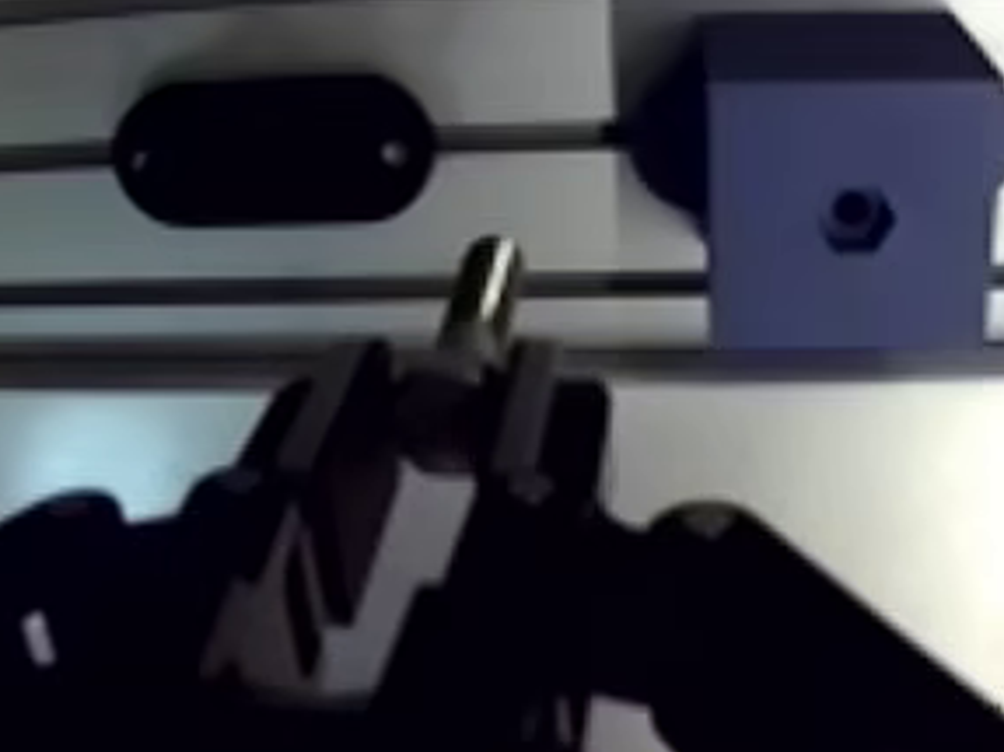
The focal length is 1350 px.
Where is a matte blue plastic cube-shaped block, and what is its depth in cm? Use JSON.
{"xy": [862, 117], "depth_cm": 33.1}
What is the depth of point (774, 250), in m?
0.345
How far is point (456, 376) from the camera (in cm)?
17.2
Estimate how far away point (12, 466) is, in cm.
44.1
